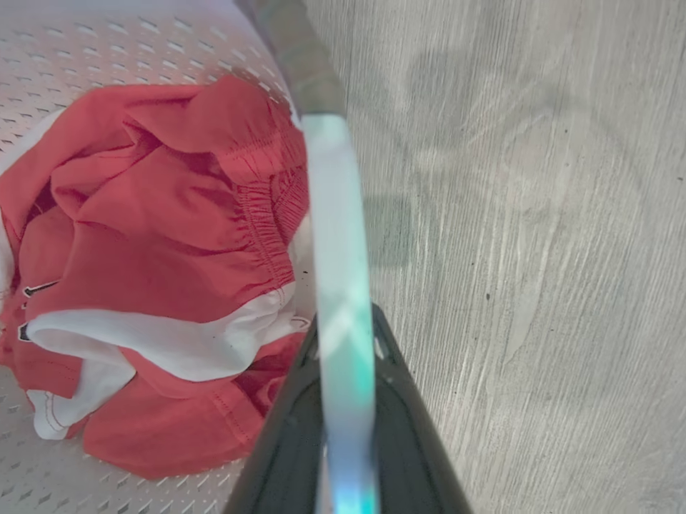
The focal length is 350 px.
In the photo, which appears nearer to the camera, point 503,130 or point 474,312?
point 503,130

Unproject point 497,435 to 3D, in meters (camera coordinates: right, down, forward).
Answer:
(0.113, 0.131, 0.254)

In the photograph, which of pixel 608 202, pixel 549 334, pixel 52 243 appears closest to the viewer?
pixel 52 243

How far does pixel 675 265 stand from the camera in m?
0.207

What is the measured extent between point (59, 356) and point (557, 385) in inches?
12.26

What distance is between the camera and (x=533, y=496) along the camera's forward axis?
26.6 centimetres

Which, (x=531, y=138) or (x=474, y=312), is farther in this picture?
(x=474, y=312)

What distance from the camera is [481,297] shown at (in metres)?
0.227

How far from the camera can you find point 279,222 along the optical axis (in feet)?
0.610

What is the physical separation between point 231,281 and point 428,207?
4.84 inches

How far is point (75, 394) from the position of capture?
0.197m

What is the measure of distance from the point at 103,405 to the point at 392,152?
0.223 m

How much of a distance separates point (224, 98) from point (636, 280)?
10.06 inches

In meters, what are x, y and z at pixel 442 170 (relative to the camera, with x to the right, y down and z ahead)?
(0.059, -0.051, 0.209)

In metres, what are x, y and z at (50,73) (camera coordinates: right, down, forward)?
(-0.140, -0.088, 0.161)

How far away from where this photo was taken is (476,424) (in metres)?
0.253

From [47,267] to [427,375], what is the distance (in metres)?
0.238

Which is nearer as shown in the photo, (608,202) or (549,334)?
(608,202)

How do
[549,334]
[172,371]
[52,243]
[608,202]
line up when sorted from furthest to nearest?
1. [549,334]
2. [608,202]
3. [52,243]
4. [172,371]

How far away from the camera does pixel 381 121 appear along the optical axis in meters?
0.206

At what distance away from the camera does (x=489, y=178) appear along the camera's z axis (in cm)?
20.7

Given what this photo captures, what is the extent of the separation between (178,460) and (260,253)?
120mm

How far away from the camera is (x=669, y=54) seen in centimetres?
17.7
